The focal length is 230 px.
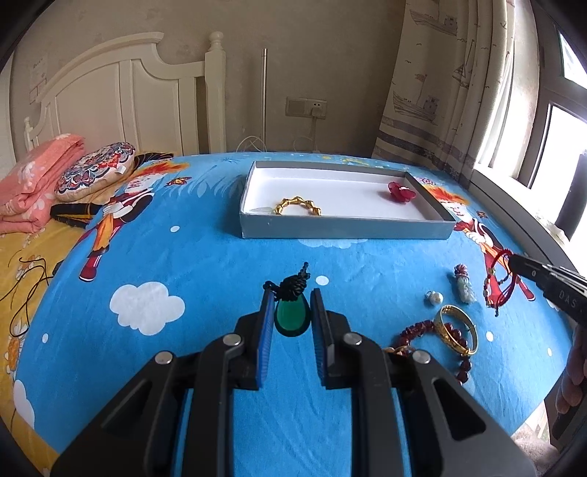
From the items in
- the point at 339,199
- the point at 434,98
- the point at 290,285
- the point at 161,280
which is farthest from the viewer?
the point at 434,98

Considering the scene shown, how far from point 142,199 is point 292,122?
0.783 metres

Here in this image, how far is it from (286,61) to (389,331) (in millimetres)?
1002

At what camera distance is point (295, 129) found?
921mm

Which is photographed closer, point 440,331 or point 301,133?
point 440,331

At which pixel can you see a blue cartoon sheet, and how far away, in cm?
(183, 257), 23.0 cm

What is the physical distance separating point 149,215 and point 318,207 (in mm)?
247

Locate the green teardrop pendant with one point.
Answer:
(291, 317)

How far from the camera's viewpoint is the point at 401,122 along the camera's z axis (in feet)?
2.069

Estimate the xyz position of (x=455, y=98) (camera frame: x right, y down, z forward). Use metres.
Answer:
(0.487, -0.430, 0.441)

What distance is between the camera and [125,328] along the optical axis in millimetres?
154

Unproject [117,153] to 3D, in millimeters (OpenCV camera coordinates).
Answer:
(-619, -310, 576)

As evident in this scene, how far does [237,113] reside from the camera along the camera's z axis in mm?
856

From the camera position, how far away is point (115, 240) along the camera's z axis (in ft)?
0.792

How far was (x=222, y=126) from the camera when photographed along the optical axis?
0.837m

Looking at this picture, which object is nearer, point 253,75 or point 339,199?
point 339,199

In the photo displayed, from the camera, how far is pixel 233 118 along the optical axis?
0.866 meters

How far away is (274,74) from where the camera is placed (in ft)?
2.493

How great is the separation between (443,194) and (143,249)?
561mm

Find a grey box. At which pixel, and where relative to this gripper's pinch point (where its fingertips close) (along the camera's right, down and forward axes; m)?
(345,230), offset (0.061, -0.047, 0.127)

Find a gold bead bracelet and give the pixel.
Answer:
(298, 206)
